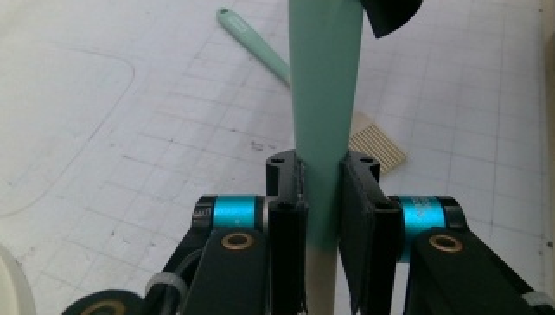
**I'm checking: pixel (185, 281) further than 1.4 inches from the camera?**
yep

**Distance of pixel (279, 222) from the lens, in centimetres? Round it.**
~8 centimetres

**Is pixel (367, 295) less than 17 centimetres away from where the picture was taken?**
yep

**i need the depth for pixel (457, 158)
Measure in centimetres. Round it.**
~21 centimetres

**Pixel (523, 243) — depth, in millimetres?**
~181 millimetres

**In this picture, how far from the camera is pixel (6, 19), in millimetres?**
~350 millimetres

